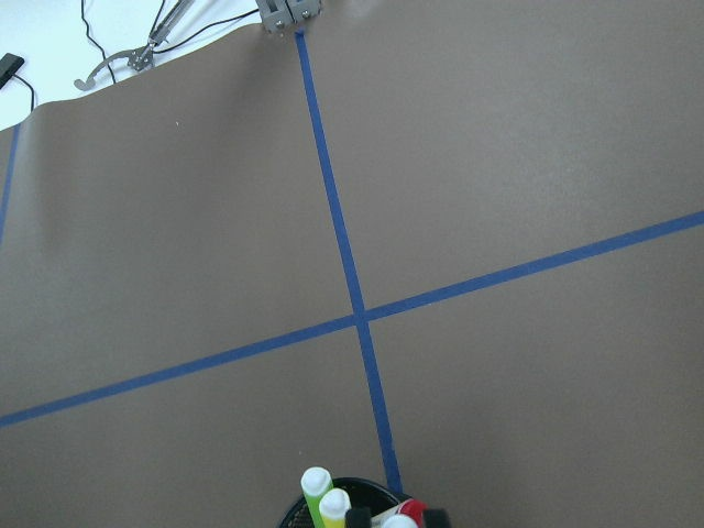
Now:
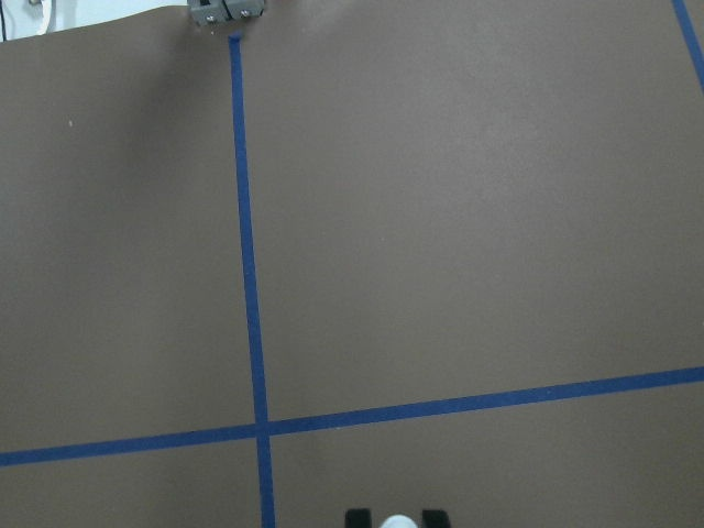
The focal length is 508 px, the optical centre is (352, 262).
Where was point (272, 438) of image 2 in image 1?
[370, 323]
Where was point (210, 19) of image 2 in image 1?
[279, 23]
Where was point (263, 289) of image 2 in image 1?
[346, 208]
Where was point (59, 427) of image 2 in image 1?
[186, 346]
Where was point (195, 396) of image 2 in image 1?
[298, 301]
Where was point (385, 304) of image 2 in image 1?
[456, 198]
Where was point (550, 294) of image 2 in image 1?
[608, 160]
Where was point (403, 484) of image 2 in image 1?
[498, 342]
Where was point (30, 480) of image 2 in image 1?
[164, 393]
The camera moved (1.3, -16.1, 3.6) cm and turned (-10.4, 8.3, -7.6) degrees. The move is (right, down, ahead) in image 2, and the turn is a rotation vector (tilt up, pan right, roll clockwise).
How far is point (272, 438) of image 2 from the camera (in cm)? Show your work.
In image 1: (370, 323)
Lens distortion: small
Corrected for the turn = (370, 323) rotated by (10.4, -8.3, 7.6) degrees = (294, 228)
Parallax in y = 228 − 438 = -210 px
Pixels from centre = 228 − 262 = -34 px
Depth = (focal length × move down − pixels from centre × move ahead) / parallax = (508 × (-16.1) − (-34) × 3.6) / (-210) = (-8178.8 − (-122.4)) / (-210) = -8056.4 / (-210) = 38.4 cm
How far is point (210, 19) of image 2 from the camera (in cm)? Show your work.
In image 1: (279, 23)
Lens distortion: small
Corrected for the turn = (279, 23) rotated by (10.4, -8.3, 7.6) degrees = (233, -126)
Parallax in y = -126 − 19 = -145 px
Pixels from centre = -126 − 262 = -388 px
Depth = (focal length × move down − pixels from centre × move ahead) / parallax = (508 × (-16.1) − (-388) × 3.6) / (-145) = (-8178.8 − (-1396.8)) / (-145) = -6782 / (-145) = 46.8 cm
